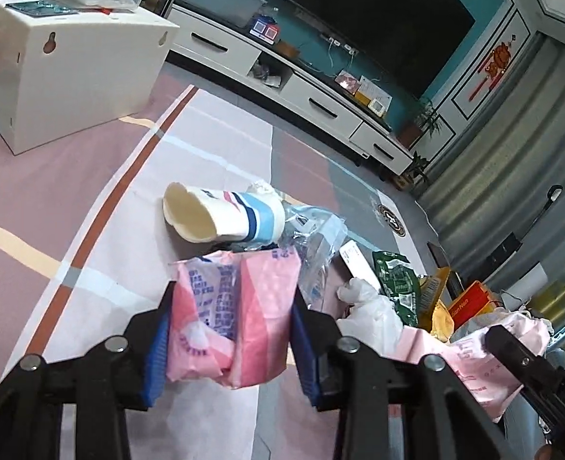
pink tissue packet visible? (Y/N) Y
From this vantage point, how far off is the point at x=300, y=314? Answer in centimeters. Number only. 9.9
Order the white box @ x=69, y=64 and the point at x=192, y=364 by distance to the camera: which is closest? point at x=192, y=364
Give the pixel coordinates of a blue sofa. not found
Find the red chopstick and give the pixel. no red chopstick visible
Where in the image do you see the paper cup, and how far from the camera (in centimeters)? x=223, y=218, 19.6 centimeters
